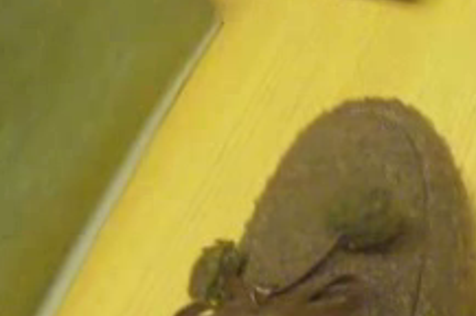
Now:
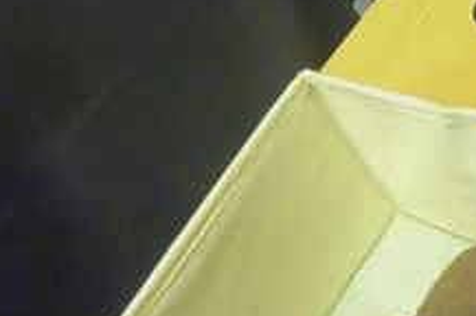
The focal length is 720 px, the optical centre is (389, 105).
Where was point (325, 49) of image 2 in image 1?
out of view
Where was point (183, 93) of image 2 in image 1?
out of view
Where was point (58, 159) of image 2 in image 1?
out of view
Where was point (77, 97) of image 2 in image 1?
out of view
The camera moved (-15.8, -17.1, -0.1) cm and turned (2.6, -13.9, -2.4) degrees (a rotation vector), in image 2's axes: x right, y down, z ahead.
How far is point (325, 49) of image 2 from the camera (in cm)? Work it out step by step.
Match in image 1: out of view, so can't triangulate
Depth by eye ≈ 115.8 cm
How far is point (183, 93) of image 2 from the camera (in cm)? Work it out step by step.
Match in image 1: out of view, so can't triangulate
Depth by eye ≈ 100.7 cm
